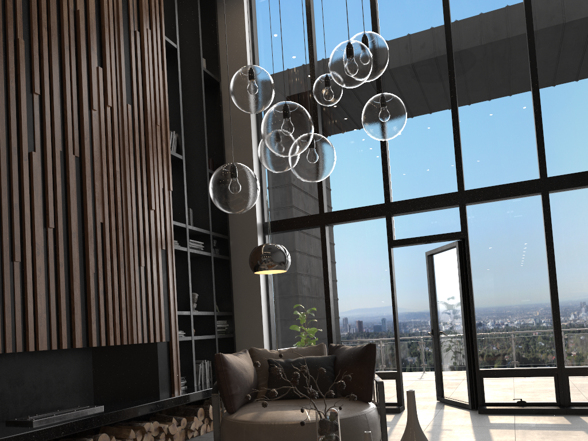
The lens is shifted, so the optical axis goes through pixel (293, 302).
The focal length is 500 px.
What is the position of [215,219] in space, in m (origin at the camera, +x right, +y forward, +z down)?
(-1.07, 6.85, -1.13)

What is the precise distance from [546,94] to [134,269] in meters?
4.81

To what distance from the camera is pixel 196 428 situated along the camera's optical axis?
5.21 metres

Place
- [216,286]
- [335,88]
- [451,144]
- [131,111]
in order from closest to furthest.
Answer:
1. [335,88]
2. [131,111]
3. [451,144]
4. [216,286]

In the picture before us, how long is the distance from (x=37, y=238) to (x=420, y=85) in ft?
15.4

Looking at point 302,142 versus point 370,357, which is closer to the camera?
point 302,142

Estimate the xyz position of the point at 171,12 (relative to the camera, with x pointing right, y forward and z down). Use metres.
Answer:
(-1.48, 6.06, -3.49)

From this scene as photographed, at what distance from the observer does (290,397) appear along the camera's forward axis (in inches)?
179

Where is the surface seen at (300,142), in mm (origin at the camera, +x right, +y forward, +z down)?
(26, 2203, -700)

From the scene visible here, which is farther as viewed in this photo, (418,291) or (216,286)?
(418,291)

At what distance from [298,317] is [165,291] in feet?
6.70

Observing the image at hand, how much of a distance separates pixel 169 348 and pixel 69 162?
204 cm

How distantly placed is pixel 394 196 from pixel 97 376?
3965 millimetres

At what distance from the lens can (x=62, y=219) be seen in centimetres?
407

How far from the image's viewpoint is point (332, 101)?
2.77 m

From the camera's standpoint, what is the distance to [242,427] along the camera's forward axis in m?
3.83

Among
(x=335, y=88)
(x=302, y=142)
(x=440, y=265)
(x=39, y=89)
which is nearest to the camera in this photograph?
(x=302, y=142)

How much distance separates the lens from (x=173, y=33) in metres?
6.04

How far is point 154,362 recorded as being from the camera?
502 cm

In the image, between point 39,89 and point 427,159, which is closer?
point 39,89

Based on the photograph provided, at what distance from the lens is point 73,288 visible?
4076 millimetres

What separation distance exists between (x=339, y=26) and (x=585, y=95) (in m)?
3.11

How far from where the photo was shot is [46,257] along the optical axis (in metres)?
3.89
